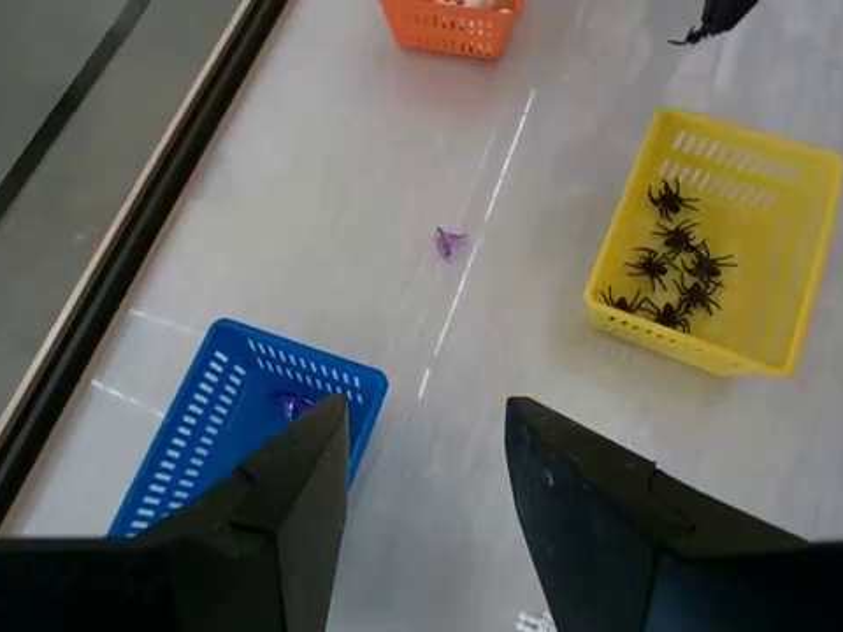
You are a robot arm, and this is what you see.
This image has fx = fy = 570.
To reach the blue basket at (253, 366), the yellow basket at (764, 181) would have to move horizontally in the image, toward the left.
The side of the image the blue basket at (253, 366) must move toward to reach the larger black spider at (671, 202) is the right.
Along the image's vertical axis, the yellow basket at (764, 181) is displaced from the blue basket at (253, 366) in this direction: up.
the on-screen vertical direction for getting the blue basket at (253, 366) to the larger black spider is up
